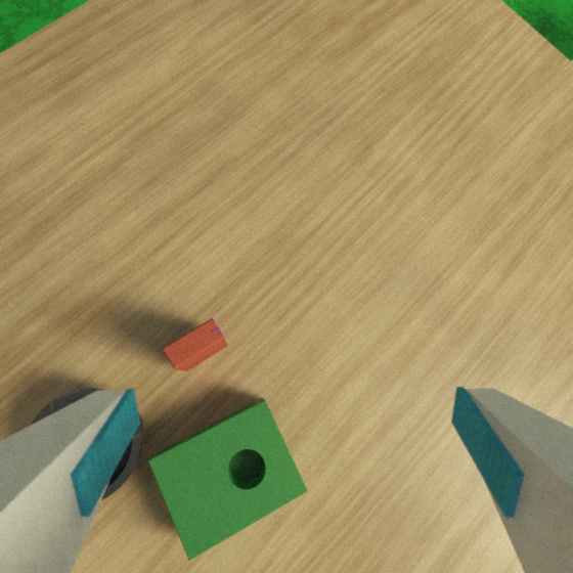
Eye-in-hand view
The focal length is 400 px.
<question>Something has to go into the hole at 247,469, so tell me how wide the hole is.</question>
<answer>approx. 0.8in</answer>
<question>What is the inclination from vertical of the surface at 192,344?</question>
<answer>approx. 90°</answer>
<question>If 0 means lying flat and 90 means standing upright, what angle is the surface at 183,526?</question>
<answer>approx. 0°</answer>
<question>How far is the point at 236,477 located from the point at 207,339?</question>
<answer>approx. 3.4in</answer>
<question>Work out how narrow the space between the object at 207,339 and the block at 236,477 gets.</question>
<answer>approx. 1.3in</answer>
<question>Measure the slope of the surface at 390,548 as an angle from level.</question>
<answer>approx. 0°</answer>
